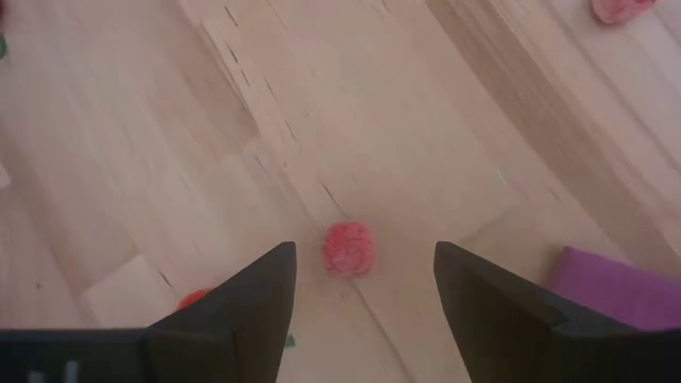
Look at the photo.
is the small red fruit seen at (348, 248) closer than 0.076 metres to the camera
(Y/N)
N
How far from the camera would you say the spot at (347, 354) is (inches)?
about 6.9 inches
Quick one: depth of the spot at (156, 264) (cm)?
about 18.9 centimetres
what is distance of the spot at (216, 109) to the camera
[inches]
about 7.5 inches
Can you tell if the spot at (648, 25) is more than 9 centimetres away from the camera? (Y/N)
Y
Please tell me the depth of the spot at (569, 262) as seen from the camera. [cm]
about 16.2 centimetres
